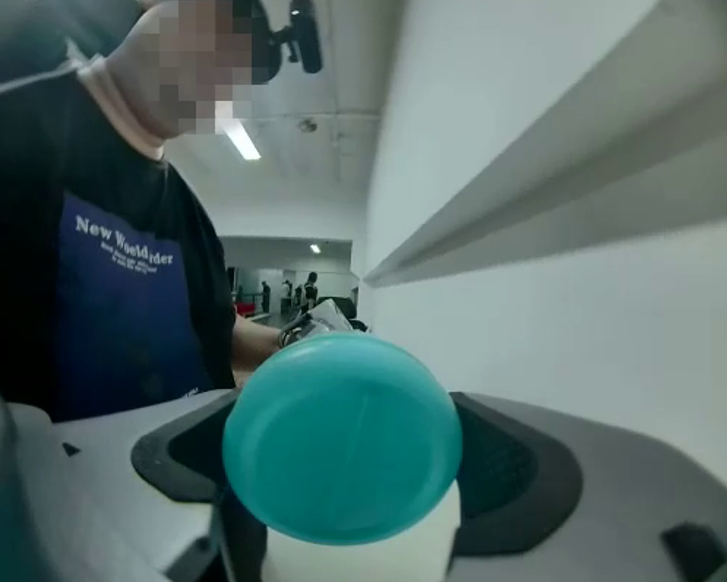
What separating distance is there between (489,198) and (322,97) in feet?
7.61

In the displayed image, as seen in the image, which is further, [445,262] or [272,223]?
[272,223]

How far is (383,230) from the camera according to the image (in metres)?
1.58

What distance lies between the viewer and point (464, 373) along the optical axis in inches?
27.90

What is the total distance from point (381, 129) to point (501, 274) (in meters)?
1.95

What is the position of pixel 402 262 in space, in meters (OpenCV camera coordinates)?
(0.287, -0.205, 1.590)

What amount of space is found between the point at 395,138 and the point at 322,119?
5.299 feet

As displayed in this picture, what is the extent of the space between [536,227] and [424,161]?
0.45 metres

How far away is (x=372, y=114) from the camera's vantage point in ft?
6.32

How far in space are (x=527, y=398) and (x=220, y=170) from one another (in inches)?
185.65

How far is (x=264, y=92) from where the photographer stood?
165.5cm

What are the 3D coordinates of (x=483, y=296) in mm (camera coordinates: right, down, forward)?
(368, 17, 645)

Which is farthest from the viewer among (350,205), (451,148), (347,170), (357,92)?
(350,205)

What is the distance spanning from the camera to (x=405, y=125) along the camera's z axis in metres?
0.93

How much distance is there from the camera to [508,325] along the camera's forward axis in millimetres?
524

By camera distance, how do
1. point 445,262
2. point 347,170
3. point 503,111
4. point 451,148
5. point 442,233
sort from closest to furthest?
point 503,111, point 451,148, point 442,233, point 445,262, point 347,170

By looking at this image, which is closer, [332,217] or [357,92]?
[357,92]

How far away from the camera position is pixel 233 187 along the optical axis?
3415mm

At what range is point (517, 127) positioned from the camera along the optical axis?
0.26 meters

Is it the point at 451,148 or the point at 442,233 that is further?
the point at 442,233

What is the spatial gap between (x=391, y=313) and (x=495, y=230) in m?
1.42

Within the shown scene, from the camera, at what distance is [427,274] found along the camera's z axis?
1133mm

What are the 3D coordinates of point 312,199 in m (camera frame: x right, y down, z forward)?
(-0.841, -1.540, 3.476)
